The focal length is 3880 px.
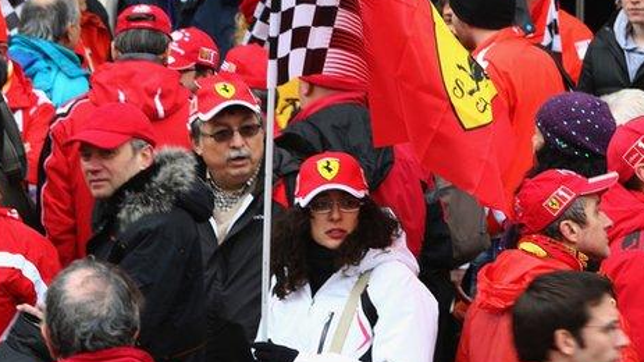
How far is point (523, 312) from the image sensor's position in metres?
11.9

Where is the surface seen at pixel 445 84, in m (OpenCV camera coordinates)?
(0.49, -0.39, 15.51)

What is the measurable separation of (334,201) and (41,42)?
6.90m

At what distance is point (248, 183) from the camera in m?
17.3

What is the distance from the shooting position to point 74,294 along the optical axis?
12.1 meters

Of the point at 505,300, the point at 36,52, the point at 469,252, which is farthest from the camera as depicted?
the point at 36,52

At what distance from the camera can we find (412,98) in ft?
50.9

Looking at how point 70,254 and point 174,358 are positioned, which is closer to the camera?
point 174,358

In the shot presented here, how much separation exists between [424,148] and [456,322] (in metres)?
2.04

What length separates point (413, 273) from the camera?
15.2 meters

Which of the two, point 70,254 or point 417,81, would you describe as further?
point 70,254

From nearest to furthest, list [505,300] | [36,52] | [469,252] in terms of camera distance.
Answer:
1. [505,300]
2. [469,252]
3. [36,52]

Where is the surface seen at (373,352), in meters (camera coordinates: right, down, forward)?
(0.20, 0.65, 14.74)

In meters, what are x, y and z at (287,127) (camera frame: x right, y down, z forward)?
(-0.16, -0.24, 17.70)

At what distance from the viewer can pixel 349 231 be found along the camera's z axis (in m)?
15.3

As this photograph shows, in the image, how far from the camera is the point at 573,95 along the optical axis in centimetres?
1728

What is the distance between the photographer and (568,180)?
1551 centimetres

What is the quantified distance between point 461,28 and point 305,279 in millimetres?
5275

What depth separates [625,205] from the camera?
16.2m

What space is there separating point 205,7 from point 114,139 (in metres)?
9.02

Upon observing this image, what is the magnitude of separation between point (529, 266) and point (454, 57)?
1385 mm

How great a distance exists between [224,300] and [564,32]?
843 centimetres

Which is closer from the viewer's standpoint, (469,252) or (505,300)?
(505,300)
